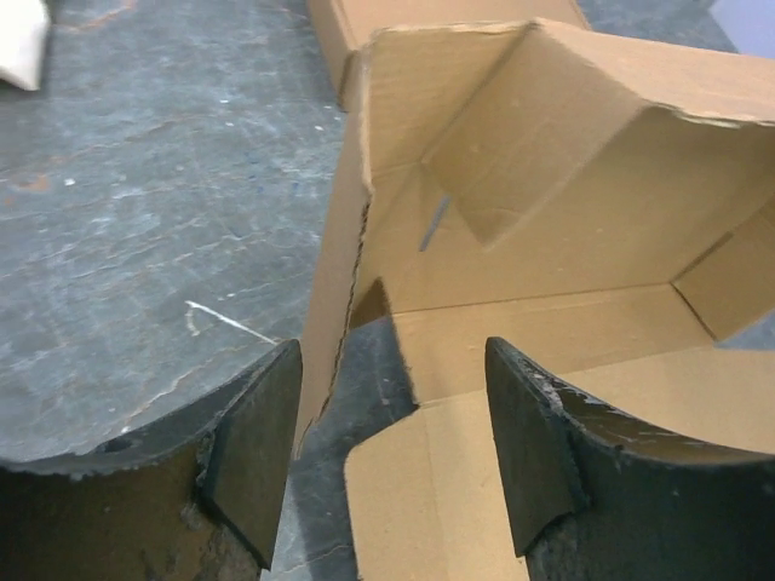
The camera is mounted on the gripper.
the cardboard at pixel (566,229) separation from fingertips = 7 in
end effector to the box at pixel (345,24) axial = 13 in
the box at pixel (345,24) left-right relation to gripper = Left
